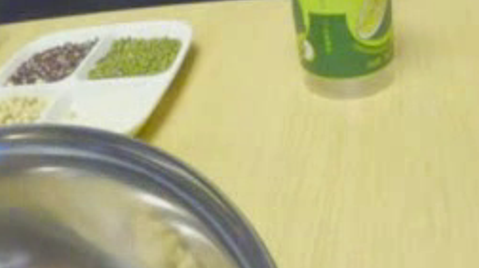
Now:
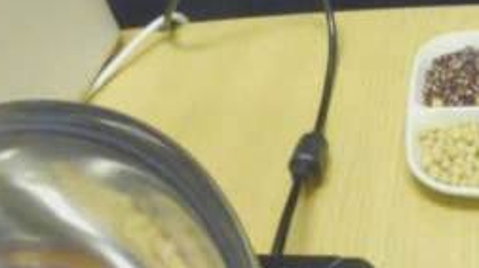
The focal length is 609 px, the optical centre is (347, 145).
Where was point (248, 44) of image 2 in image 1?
out of view
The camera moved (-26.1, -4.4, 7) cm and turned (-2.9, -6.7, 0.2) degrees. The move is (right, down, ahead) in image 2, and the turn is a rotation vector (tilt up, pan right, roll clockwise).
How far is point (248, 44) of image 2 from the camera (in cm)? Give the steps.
Same point in image 1: out of view, so can't triangulate
Depth ≈ 47.5 cm
